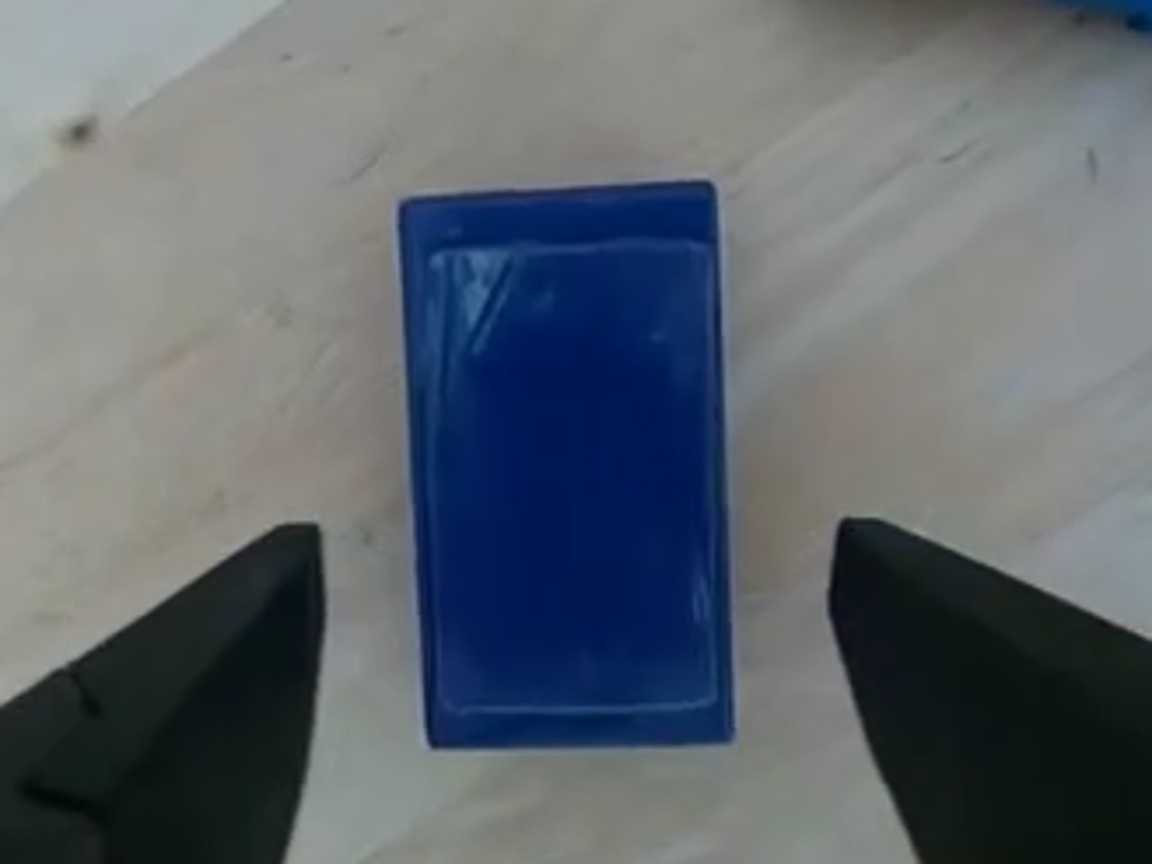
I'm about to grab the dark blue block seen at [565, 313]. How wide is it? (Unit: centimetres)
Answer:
3.3 cm
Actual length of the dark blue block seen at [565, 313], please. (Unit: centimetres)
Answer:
6.0 cm
